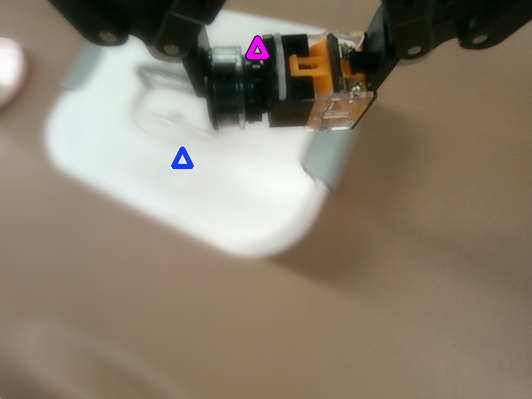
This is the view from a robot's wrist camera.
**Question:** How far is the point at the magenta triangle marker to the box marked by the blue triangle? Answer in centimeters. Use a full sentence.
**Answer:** The distance separating the point at the magenta triangle marker and the box marked by the blue triangle is roughly 14.1 centimeters.

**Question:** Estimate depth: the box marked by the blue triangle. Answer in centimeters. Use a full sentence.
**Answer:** Judging by eye, the box marked by the blue triangle is 31.2 centimeters from the camera.

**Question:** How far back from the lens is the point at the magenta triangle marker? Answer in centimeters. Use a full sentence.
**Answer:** Judging by eye, the point at the magenta triangle marker is 33.6 centimeters from the camera.

